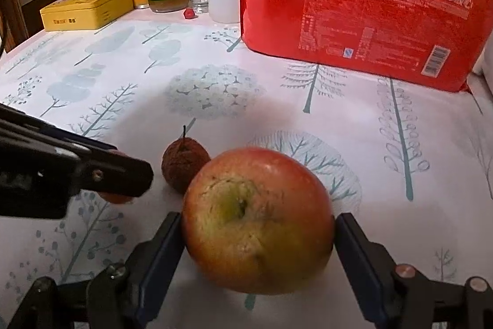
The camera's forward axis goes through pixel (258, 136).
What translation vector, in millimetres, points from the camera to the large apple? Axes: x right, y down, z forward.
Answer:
(-1, 24, 91)
